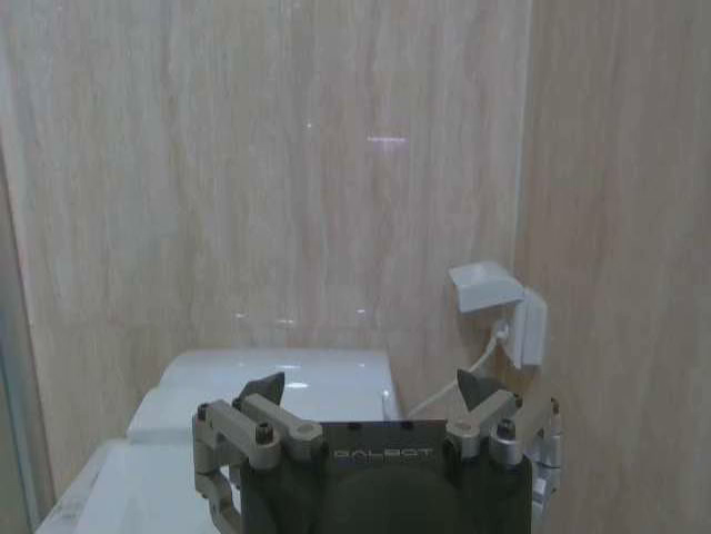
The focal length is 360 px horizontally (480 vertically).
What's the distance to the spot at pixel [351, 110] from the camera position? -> About 69.7 centimetres.
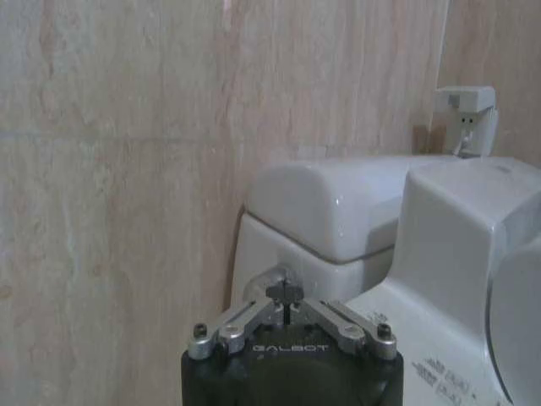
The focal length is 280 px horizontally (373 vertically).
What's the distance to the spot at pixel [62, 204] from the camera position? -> About 29.0 centimetres.
